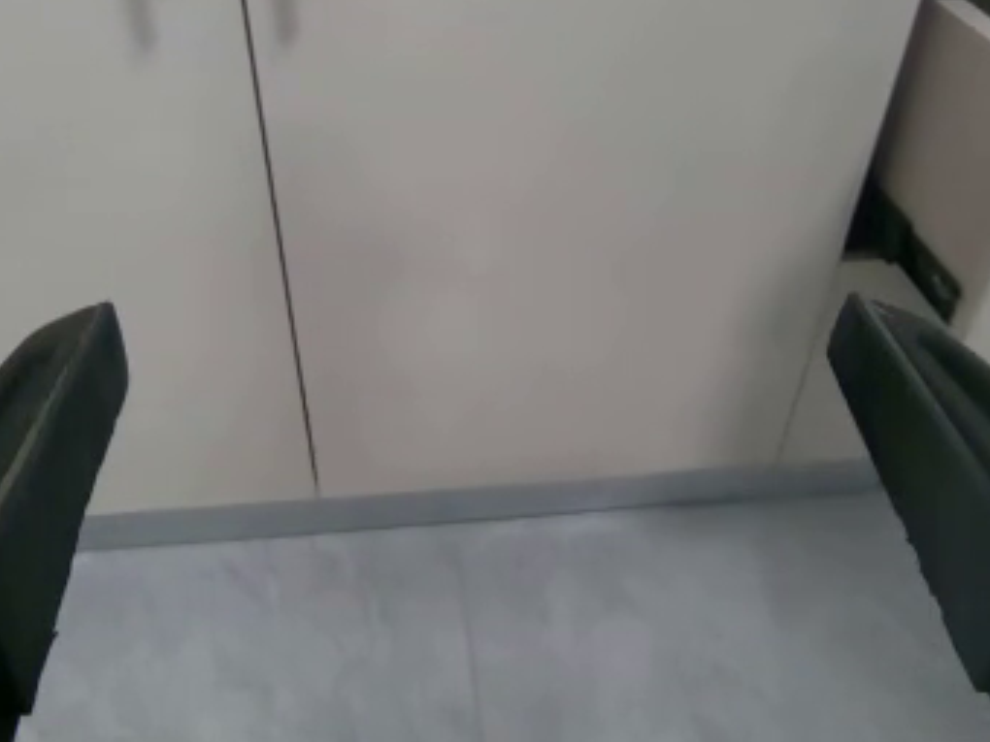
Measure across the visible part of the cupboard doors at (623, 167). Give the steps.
Physical size: about 41.6 cm
Opposite edges: (275, 167), (863, 167)
Size in the image = 863 - 275 = 588 px
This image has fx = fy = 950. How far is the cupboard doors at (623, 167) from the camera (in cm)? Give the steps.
Depth = focal length * physical size / size in the image = 950 * 41.6 / 588 = 67.2 cm
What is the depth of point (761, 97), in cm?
63.1
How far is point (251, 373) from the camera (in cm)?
75.9
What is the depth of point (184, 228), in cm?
66.0
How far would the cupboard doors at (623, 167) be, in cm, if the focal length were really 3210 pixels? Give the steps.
Depth = focal length * physical size / size in the image = 3210 * 41.6 / 588 = 227.1 cm
